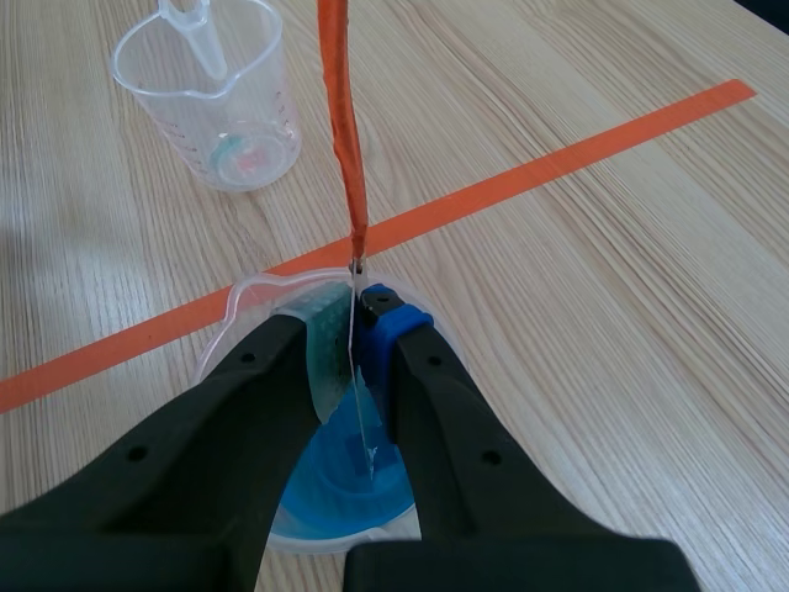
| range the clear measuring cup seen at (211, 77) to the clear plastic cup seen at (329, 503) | 0.268m |
